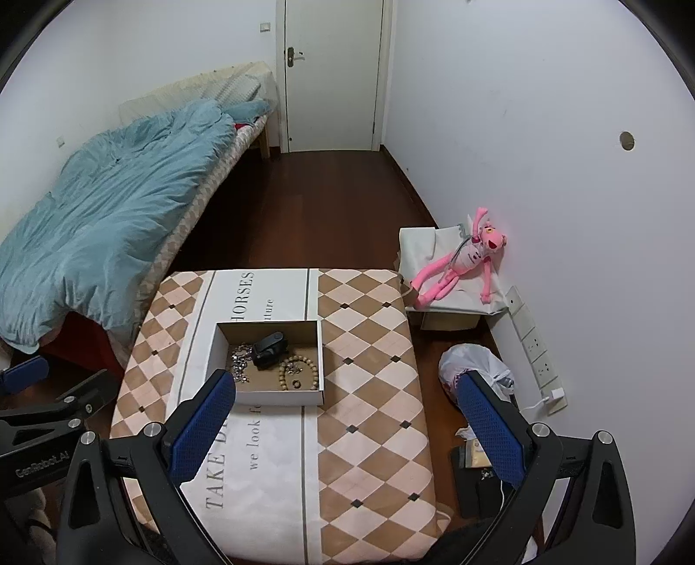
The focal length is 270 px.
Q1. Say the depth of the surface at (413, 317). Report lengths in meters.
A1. 0.923 meters

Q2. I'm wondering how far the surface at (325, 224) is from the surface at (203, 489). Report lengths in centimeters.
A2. 136.6 centimeters

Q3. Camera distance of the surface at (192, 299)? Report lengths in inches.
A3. 20.6 inches

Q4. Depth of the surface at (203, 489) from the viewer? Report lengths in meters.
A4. 0.286 meters

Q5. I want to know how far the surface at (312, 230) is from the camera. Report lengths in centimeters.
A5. 141.5 centimeters

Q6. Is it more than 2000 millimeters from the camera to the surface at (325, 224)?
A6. no

